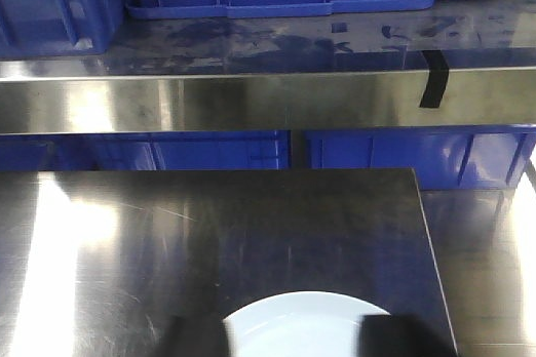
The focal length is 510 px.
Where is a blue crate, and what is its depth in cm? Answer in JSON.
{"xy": [476, 157], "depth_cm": 102.6}
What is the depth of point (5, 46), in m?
0.523
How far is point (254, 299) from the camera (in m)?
0.396
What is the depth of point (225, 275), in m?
0.415
